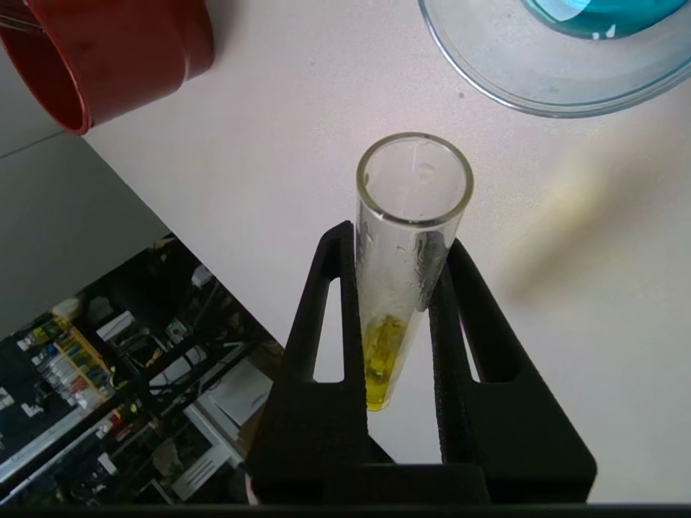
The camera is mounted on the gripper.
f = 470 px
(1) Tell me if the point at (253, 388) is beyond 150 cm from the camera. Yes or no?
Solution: Yes.
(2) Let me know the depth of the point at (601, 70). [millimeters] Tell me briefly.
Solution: The z-distance from the camera to the point at (601, 70) is 157 mm.
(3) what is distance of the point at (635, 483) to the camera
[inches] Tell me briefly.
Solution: The point at (635, 483) is at a depth of 10.1 in.
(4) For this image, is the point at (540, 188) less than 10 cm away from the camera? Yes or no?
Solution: No.
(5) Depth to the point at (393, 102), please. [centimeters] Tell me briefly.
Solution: From where the picture was taken, the point at (393, 102) is about 22.2 cm away.
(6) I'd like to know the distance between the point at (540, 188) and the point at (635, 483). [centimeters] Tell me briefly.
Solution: Measured in 3D, the distance from the point at (540, 188) to the point at (635, 483) is 18.4 cm.
